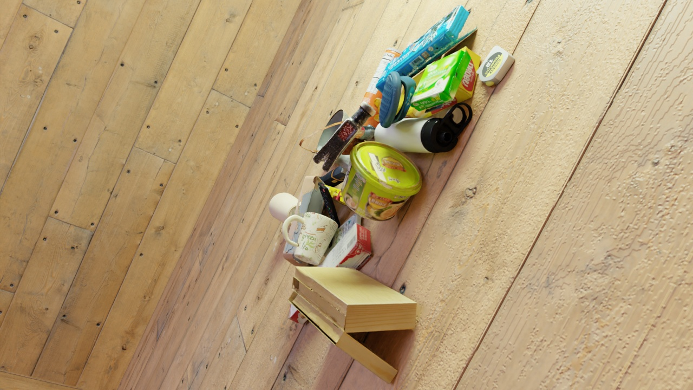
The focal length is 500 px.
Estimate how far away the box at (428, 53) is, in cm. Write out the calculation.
Edge pixels: (377, 88), (469, 13)
Actual size parallel to the image plane ≈ 25.2 cm
Size in pixels = √((469 - 377)² + (88 - 13)²) = 119 px
Distance from the camera = focal length · actual size / size in pixels = 500 · 25.2 / 119 = 105.9 cm
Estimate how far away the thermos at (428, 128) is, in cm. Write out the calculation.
Edge pixels: (374, 140), (472, 111)
Actual size parallel to the image plane ≈ 19.9 cm
Size in pixels = √((472 - 374)² + (140 - 111)²) = 102 px
Distance from the camera = focal length · actual size / size in pixels = 500 · 19.9 / 102 = 97.5 cm
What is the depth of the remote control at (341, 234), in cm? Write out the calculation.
Edge pixels: (327, 250), (361, 220)
Actual size parallel to the image plane ≈ 10.1 cm
Size in pixels = √((361 - 327)² + (250 - 220)²) = 45 px
Distance from the camera = focal length · actual size / size in pixels = 500 · 10.1 / 45 = 112.2 cm
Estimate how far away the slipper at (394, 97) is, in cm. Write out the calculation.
Edge pixels: (403, 75), (386, 127)
Actual size parallel to the image plane ≈ 10.4 cm
Size in pixels = √((403 - 386)² + (127 - 75)²) = 55 px
Distance from the camera = focal length · actual size / size in pixels = 500 · 10.4 / 55 = 94.5 cm
